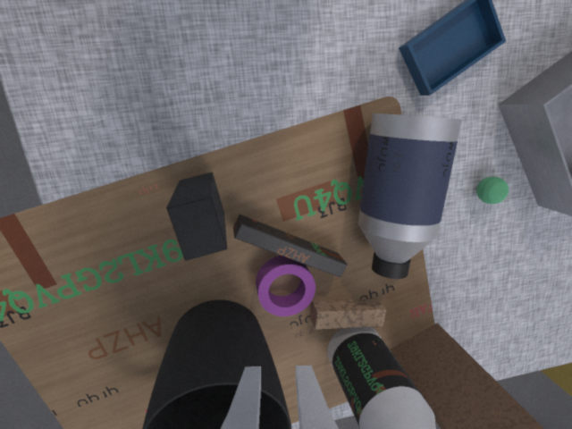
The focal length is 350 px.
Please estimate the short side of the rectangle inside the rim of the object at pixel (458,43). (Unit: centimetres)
3.7
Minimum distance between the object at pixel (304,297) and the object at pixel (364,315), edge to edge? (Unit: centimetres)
1.2
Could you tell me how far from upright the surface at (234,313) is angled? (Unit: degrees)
6
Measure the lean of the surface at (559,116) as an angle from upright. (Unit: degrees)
90
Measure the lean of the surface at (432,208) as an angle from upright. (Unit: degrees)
76
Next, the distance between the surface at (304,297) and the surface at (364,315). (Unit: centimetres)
6.2
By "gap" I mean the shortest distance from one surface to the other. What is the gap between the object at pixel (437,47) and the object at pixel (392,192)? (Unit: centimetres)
1.6
